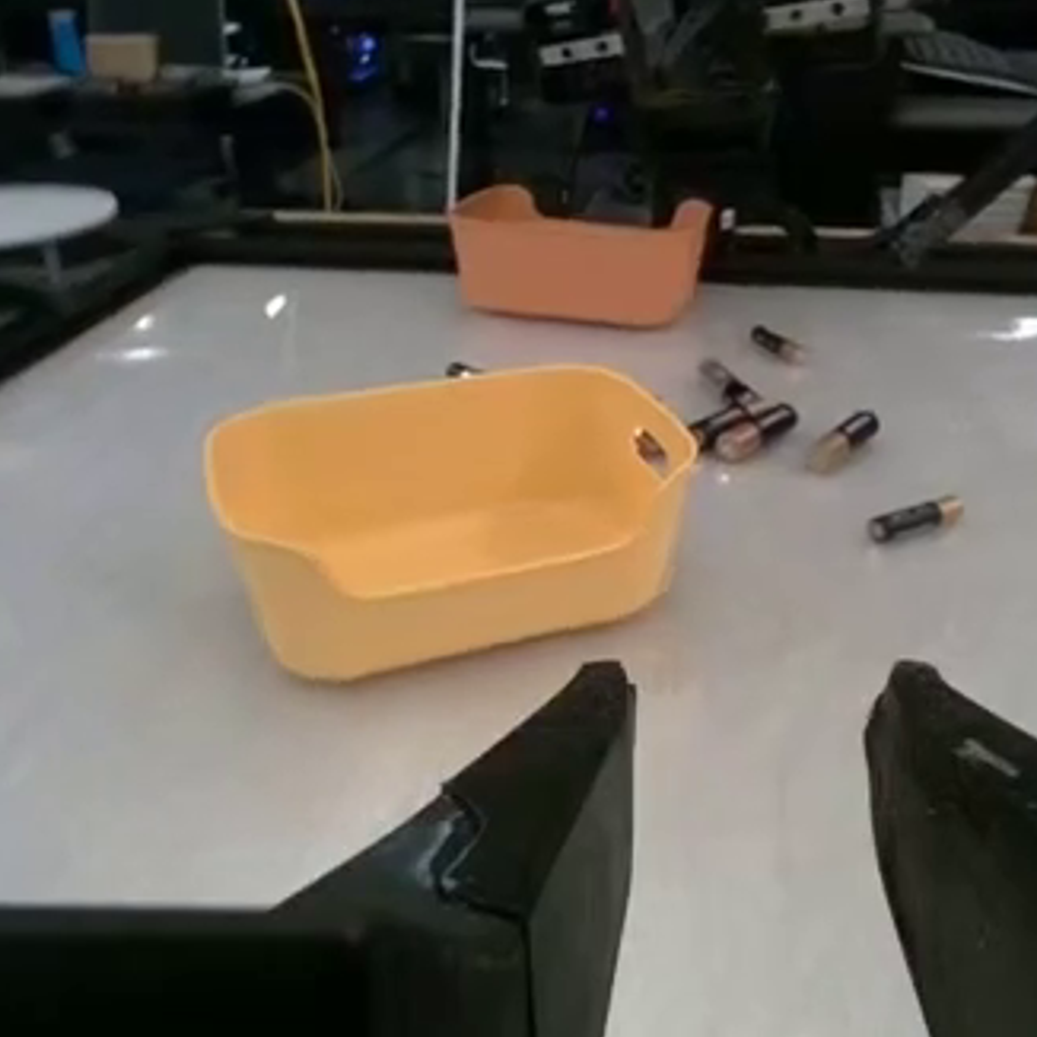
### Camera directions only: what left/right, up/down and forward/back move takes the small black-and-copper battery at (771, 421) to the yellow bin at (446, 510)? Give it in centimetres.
13.8 left, then 4.3 down, then 7.1 back

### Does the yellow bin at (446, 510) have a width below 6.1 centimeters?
no

